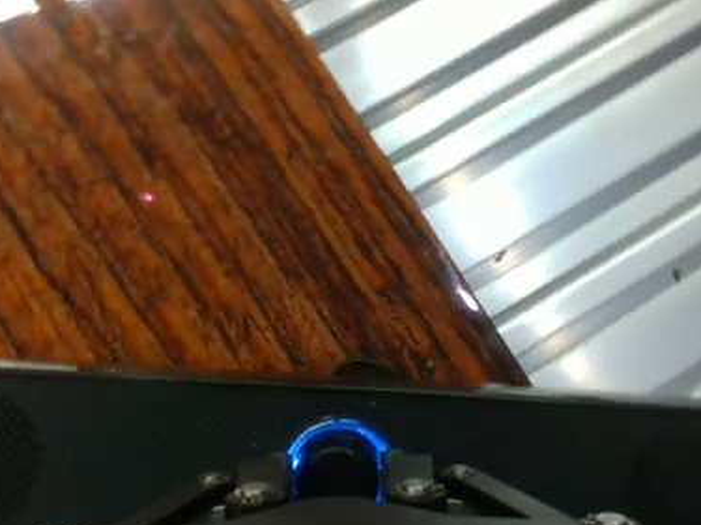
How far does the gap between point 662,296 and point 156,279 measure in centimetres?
20.9

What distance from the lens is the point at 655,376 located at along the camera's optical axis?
0.350m

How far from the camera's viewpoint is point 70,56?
1.138 feet

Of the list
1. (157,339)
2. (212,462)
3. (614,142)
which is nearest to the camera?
(212,462)

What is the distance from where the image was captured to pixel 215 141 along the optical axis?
347 millimetres

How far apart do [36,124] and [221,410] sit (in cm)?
15.2

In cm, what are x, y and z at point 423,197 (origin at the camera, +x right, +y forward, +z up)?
(3.1, 35.3, 2.7)

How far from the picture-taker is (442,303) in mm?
344

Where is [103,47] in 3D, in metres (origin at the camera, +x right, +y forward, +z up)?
(-0.102, 0.349, 0.089)

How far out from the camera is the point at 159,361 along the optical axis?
1.086ft

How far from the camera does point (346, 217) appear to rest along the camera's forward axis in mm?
346

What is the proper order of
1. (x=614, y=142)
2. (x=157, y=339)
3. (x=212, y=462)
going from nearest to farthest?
(x=212, y=462), (x=157, y=339), (x=614, y=142)

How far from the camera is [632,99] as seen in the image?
0.368m

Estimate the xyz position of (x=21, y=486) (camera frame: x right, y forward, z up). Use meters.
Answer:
(-0.102, 0.265, -0.069)

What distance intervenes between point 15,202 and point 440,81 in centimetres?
18.2

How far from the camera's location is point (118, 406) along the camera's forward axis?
0.267 m

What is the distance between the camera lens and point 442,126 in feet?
1.176

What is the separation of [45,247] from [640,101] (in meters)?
0.257

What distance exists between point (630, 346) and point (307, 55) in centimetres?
18.2

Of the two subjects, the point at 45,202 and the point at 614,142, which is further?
the point at 614,142

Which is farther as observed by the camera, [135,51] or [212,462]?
[135,51]

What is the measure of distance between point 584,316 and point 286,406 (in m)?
0.144
